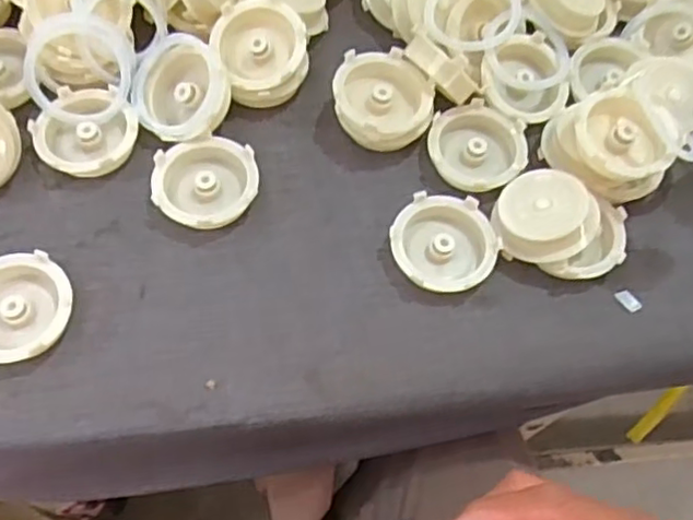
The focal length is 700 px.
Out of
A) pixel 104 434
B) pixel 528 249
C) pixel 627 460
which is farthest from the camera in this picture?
pixel 627 460

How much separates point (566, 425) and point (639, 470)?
0.127 m

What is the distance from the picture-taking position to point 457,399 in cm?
36.6

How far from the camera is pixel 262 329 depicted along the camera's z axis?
1.212 feet

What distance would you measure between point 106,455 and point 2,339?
0.080m

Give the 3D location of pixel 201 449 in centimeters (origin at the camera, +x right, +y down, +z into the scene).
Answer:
(-7.6, 9.9, 36.3)

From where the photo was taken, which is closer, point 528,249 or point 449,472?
point 528,249

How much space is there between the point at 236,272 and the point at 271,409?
78mm

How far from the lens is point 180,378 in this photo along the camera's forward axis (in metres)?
0.356

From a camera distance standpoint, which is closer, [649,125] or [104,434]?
[104,434]

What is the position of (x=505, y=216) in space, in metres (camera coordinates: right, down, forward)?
(0.089, -0.024, 0.390)

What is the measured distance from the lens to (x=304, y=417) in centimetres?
35.4

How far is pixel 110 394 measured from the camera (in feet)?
1.152

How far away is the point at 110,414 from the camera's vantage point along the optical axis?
1.137 feet

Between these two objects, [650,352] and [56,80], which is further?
[56,80]

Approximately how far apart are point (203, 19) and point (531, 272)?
0.826 ft

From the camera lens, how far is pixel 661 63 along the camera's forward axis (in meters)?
0.430

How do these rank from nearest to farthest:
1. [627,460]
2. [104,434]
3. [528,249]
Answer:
[104,434], [528,249], [627,460]

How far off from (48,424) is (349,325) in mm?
158

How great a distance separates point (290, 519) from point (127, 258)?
20.7cm

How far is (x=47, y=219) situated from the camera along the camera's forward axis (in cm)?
39.6

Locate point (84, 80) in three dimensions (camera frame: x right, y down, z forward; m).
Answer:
(-0.158, -0.108, 0.419)

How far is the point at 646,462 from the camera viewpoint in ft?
3.360
